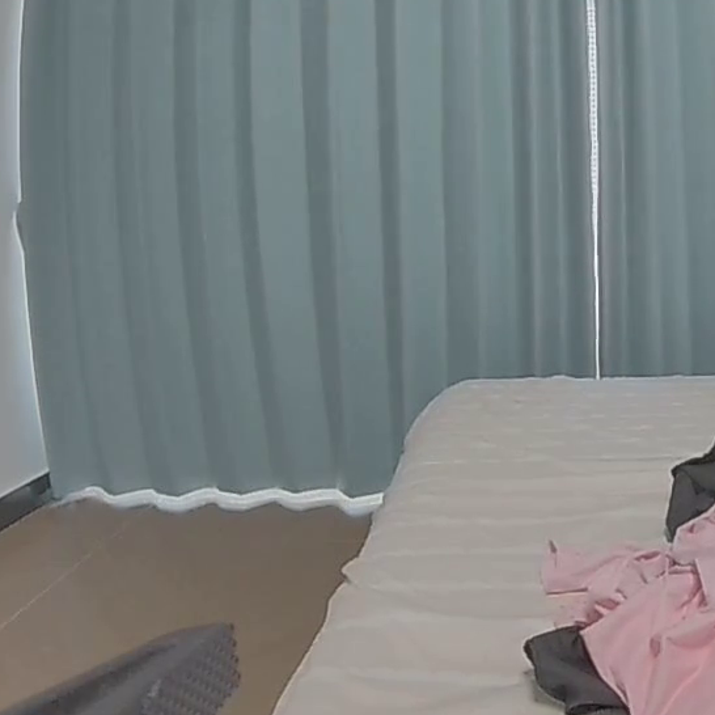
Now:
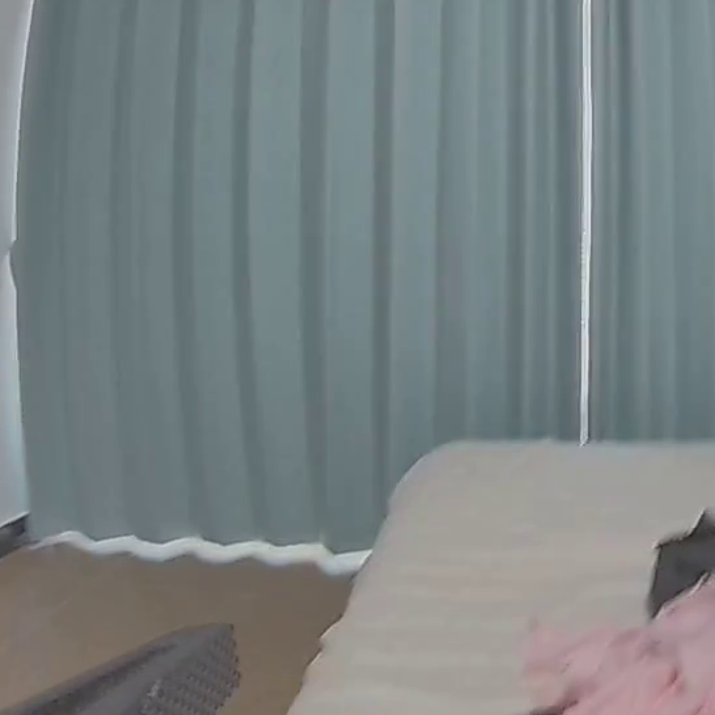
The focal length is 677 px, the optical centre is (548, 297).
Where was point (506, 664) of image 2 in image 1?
[527, 587]
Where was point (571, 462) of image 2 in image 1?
[586, 396]
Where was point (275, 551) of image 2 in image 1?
[294, 497]
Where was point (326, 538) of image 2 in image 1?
[344, 482]
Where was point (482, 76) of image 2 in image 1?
[485, 15]
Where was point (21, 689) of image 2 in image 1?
[48, 643]
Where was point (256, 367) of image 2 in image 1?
[268, 315]
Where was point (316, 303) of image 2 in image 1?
[326, 249]
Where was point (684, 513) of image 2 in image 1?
[700, 438]
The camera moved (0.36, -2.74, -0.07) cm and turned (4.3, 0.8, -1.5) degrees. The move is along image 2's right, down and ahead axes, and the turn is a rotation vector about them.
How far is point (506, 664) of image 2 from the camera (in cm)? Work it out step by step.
In image 1: (527, 587)
Lens distortion: too large to triangulate
Estimated depth ~ 62.0 cm
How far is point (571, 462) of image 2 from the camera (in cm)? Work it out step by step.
In image 1: (586, 396)
Lens distortion: small
With the camera's turn undone = (586, 396) rotated by (-4.3, -0.8, 1.5) degrees = (574, 449)
Shift in y = 449 - 462 = -13 px
Pixels from centre = 449 - 297 = 152 px
Depth = (focal length * move down - pixels from centre * move ahead) / shift = (677 * (-2.74) - 152 * (-0.07)) / (-13) = (-1854.98 - (-10.64)) / (-13) = -1844.34 / (-13) = 141.9 cm
